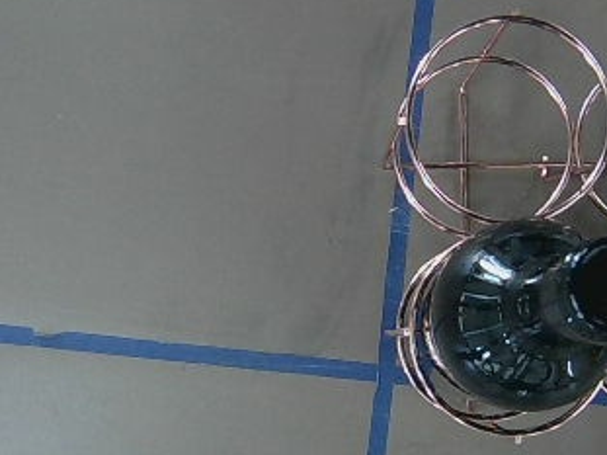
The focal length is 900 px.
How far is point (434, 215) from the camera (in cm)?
48.3
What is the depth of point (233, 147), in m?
0.479
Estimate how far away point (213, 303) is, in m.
0.481
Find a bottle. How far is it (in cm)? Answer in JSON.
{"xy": [561, 282], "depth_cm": 23.7}
